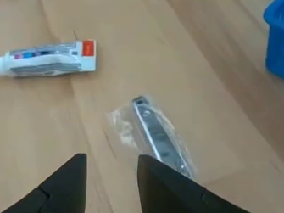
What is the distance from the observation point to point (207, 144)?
0.200 metres

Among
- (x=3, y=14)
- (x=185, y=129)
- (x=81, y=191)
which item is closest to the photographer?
(x=81, y=191)

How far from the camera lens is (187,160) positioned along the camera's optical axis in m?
0.195

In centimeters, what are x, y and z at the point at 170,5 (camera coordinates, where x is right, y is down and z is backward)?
(2.5, -9.2, -26.4)

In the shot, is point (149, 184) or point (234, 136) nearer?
point (149, 184)

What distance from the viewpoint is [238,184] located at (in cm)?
18.6

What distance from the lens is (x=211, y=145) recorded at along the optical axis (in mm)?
200

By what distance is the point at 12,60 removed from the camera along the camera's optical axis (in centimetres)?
22.4

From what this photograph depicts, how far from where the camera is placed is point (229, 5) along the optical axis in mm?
257

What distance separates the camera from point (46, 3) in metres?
0.285

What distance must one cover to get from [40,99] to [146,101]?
0.299ft

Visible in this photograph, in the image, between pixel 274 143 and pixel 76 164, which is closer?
pixel 76 164

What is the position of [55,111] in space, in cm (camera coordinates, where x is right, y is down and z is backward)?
(-7.2, 0.4, -22.2)

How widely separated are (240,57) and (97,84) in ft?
0.372

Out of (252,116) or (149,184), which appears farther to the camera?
(252,116)

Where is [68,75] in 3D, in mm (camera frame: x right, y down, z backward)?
(-65, -28, -238)

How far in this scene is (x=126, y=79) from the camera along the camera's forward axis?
0.758 feet

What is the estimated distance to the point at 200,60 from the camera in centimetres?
23.3

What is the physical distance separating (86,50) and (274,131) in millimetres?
154

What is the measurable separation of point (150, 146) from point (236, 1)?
0.497ft

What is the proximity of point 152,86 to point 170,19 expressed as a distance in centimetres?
7.1

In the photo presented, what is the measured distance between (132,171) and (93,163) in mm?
30

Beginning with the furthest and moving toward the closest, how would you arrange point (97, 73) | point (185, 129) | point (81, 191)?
point (97, 73) > point (185, 129) > point (81, 191)
